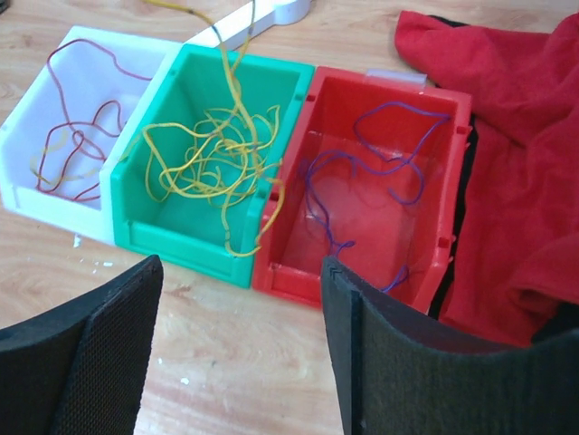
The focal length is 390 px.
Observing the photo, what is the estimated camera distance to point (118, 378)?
0.323 ft

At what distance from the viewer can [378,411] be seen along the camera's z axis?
0.083m

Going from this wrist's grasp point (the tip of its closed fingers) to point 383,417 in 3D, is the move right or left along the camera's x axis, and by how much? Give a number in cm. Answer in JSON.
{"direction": "right", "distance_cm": 3.7}

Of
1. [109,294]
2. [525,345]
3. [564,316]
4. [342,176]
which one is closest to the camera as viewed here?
[109,294]

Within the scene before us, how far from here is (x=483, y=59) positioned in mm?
359

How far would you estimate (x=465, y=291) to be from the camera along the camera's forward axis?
0.942ft

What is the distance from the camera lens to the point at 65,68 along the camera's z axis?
34.5 cm

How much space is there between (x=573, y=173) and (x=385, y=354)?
0.306m

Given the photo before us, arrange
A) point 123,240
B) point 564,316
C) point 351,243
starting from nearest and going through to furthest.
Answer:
point 564,316
point 123,240
point 351,243

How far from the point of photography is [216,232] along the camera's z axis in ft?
1.129

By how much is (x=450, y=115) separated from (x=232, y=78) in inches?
7.14

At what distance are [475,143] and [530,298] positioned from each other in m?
0.144

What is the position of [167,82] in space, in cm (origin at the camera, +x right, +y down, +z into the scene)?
(-10.2, -11.3, 31.8)

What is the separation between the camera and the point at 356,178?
358mm

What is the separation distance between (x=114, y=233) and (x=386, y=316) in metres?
0.272

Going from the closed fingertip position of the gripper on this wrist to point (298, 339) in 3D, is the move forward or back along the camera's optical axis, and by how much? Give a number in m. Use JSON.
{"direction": "forward", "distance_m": 0.159}

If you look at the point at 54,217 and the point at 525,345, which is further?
the point at 54,217

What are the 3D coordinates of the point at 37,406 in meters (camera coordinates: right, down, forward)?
(-0.042, 0.032, 0.062)

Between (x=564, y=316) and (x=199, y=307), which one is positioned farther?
(x=199, y=307)

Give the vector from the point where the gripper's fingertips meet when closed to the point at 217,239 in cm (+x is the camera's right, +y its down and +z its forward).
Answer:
(-4.6, 0.1, 19.3)

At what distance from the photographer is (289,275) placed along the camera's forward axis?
0.926ft

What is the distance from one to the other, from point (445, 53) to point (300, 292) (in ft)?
0.859

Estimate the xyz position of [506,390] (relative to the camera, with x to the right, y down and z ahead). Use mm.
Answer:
(25, 20, 47)

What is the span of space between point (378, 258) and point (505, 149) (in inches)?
5.88

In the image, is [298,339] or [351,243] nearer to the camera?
[298,339]

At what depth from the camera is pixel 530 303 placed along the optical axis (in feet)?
0.872

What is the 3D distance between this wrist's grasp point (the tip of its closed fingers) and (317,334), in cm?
18.0
